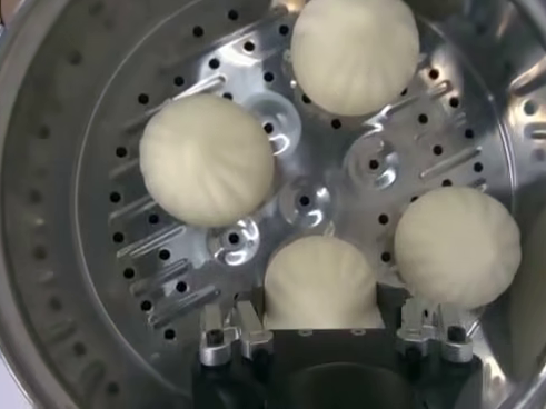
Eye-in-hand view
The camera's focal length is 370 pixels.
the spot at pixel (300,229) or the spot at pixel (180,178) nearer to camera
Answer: spot at pixel (180,178)
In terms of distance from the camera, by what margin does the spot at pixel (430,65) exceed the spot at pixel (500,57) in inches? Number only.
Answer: 1.3
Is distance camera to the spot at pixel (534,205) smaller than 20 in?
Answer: yep
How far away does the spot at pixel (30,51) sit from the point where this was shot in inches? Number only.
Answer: 6.8
